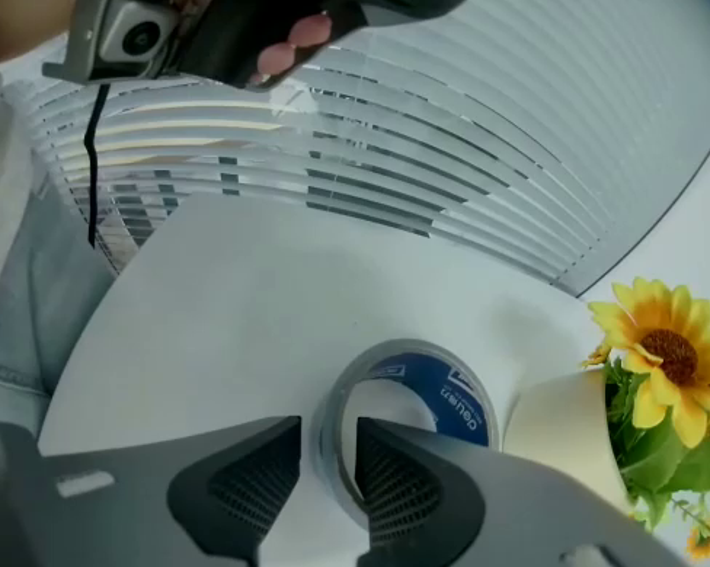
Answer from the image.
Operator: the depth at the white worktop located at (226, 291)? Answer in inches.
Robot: 6
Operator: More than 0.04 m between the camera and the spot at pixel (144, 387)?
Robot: Yes
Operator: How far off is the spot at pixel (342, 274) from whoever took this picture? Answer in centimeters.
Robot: 20
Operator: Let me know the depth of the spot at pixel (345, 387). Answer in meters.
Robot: 0.11
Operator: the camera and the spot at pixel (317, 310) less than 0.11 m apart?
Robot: No
